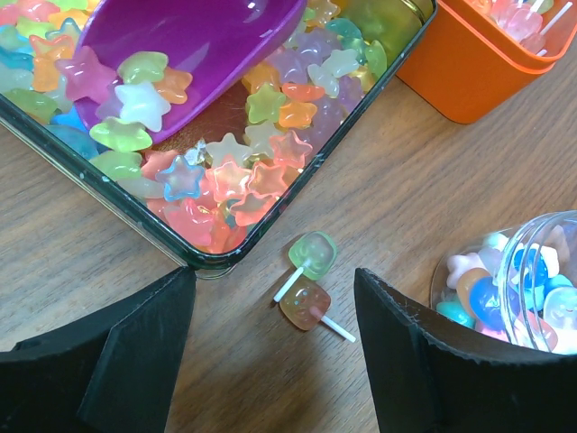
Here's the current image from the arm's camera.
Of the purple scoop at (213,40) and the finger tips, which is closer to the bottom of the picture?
the finger tips
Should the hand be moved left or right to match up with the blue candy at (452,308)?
right
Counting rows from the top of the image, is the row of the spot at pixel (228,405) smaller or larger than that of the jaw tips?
larger
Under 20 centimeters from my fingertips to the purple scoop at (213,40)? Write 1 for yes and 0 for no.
1
